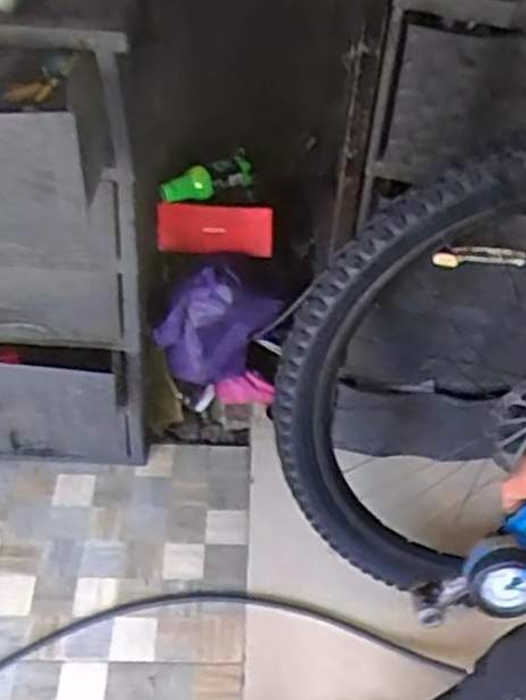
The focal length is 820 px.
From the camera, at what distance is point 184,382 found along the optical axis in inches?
56.09

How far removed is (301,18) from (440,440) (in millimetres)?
692

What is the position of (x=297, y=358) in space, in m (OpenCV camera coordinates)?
(0.044, 0.012, 1.048)

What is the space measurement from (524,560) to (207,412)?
3.001ft

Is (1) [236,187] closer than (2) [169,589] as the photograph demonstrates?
No

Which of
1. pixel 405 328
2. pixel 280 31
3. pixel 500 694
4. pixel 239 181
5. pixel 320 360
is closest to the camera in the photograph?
pixel 500 694

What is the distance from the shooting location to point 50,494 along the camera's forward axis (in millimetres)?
1399

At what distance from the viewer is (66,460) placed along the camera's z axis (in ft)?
4.681

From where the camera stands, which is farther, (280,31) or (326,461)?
(280,31)

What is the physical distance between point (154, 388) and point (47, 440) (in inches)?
7.88

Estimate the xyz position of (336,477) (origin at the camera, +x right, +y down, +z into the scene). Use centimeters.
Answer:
(10.3, 18.0, 114.6)

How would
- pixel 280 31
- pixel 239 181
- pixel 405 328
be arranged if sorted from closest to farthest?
pixel 405 328 → pixel 280 31 → pixel 239 181

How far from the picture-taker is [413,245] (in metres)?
0.960

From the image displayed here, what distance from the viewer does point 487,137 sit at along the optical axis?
980mm

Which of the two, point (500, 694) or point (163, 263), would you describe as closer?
point (500, 694)

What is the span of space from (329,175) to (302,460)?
24.13 inches

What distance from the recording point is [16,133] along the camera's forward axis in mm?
824

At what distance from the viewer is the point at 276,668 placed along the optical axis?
1.195 meters

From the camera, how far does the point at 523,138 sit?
93.3cm

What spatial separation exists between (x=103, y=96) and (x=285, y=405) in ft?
1.459

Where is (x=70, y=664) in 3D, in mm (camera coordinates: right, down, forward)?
(-282, 461, 1188)

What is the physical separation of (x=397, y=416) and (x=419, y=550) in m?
0.228

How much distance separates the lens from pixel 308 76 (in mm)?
1488
